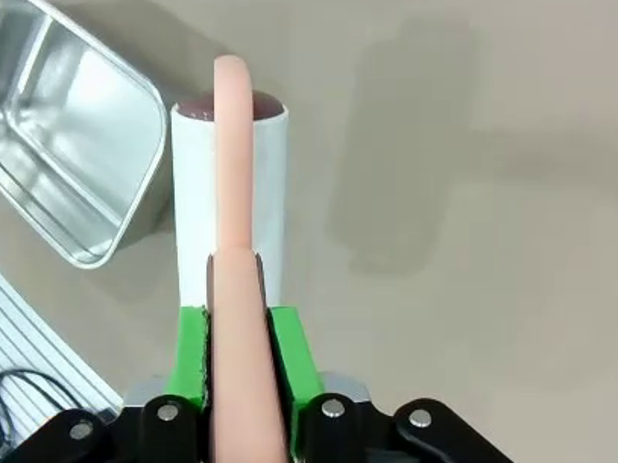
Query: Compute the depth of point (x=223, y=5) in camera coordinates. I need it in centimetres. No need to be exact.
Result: 31 centimetres
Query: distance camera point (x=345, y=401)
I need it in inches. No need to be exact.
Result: 5 inches
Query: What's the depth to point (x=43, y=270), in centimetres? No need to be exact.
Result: 41 centimetres
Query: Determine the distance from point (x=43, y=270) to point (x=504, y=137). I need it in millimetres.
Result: 354 millimetres
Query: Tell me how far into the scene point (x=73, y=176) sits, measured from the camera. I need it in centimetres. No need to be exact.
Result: 38 centimetres
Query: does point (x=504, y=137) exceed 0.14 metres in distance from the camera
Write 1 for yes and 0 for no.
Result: 1
